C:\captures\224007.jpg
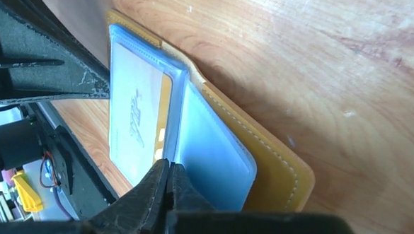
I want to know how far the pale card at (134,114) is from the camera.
17.0 cm
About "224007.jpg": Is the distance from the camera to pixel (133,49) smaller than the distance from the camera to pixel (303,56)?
no
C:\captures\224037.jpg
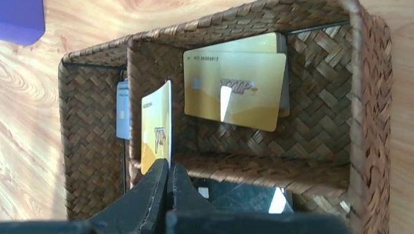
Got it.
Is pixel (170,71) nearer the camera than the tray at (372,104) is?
no
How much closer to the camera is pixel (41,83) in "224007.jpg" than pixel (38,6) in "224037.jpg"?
27.3 cm
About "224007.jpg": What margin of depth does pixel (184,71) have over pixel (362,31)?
5.1 cm
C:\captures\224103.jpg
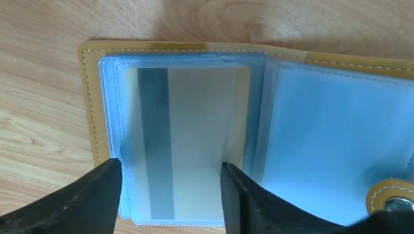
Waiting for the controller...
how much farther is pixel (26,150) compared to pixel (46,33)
2.7 cm
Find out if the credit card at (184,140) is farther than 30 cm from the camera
no
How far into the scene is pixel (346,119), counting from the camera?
11.9 cm
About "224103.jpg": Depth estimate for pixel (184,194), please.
15.6 cm
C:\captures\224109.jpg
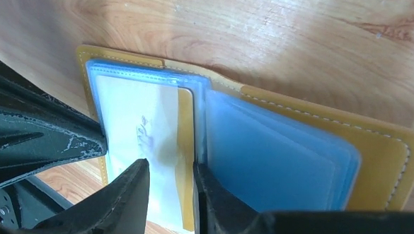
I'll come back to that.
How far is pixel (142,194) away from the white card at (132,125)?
3.8 cm
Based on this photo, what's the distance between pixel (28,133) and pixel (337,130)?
13.7 cm
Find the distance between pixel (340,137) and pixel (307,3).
4.8 cm
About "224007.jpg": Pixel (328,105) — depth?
9.9 cm
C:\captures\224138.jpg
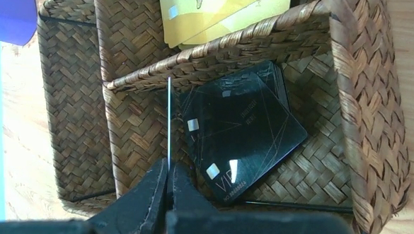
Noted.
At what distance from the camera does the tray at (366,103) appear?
11.7 cm
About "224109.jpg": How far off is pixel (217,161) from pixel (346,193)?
5.3 cm
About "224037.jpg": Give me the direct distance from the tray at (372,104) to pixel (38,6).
48.7 cm
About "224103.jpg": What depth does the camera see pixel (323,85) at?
11.8 cm
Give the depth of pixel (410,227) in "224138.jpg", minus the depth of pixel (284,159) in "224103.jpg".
2.8 cm
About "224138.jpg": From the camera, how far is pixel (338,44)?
10.6 cm
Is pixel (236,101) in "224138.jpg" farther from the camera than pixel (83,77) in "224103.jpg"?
yes
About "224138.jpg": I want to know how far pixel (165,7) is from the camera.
24.5 cm
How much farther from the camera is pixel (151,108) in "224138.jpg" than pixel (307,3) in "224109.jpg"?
12.7 cm
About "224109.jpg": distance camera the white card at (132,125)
15.4 cm
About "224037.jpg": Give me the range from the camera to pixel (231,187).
24.6 cm
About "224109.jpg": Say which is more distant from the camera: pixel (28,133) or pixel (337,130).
pixel (28,133)
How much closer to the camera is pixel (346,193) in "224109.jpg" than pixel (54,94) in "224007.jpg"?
7.1 cm
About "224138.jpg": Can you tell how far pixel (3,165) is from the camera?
64.9 cm
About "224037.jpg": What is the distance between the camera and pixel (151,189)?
10.3 cm
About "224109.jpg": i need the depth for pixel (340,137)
11.3 cm
